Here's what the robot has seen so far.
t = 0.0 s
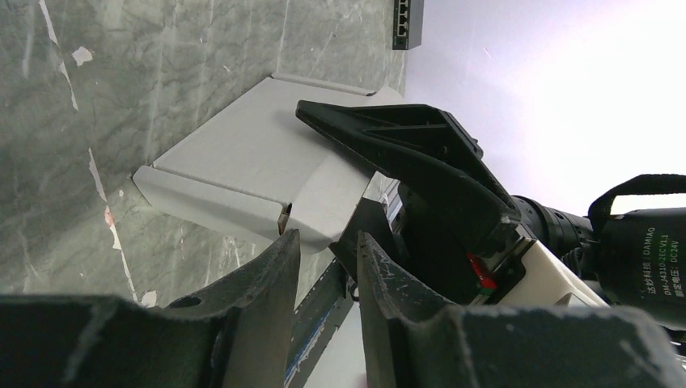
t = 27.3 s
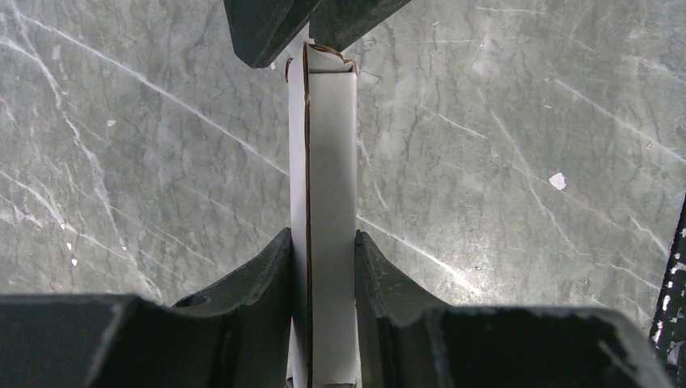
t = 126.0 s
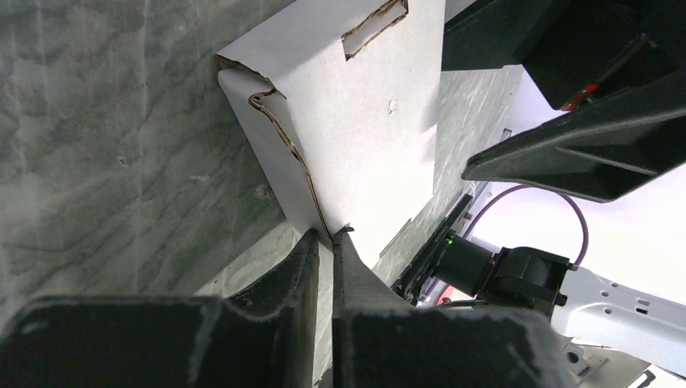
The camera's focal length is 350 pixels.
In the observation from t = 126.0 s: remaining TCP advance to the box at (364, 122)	0.5 inches
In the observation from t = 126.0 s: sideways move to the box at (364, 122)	0.5 inches to the right
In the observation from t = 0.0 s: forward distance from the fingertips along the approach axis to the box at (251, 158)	1.9 inches
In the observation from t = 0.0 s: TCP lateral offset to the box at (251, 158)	1.6 inches to the left
